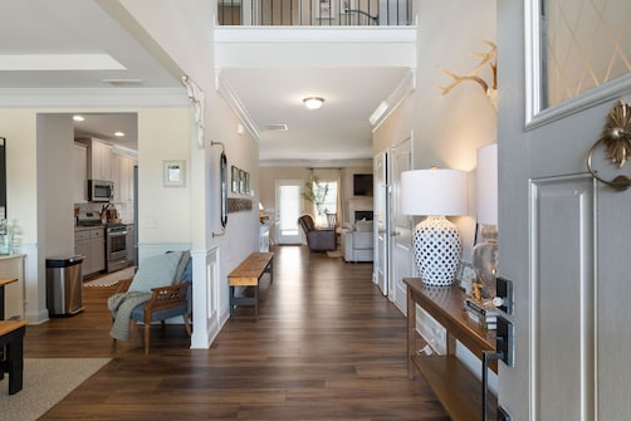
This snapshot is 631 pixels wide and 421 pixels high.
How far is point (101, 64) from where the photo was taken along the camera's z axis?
3.29 metres

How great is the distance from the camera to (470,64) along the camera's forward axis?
2470mm

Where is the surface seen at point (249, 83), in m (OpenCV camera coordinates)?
(-0.76, -1.46, 4.22)

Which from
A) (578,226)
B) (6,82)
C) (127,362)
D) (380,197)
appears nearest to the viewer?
(578,226)

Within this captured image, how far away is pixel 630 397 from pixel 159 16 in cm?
285

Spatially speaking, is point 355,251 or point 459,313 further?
point 355,251

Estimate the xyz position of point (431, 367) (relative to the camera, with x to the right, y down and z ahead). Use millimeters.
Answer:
(765, 1032, 2462)

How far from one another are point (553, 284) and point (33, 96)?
505cm

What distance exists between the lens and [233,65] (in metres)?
3.77

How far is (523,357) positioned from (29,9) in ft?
10.9

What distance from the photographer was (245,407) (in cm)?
240

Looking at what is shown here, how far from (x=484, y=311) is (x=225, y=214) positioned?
3069 mm

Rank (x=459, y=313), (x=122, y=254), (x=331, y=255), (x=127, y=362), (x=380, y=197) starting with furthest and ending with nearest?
(x=331, y=255), (x=122, y=254), (x=380, y=197), (x=127, y=362), (x=459, y=313)

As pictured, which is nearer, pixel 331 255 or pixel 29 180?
pixel 29 180

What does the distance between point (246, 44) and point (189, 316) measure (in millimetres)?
2807

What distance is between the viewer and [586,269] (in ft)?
2.30

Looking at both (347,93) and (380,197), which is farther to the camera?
(380,197)

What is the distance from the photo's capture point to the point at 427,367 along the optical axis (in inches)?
97.1

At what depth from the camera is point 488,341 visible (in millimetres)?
1521

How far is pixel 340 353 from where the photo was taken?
3.25 metres

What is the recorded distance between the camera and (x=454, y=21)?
2.73m

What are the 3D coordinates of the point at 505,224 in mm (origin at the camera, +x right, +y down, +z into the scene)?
(493, 35, 966)

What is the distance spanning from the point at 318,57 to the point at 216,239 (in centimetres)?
215
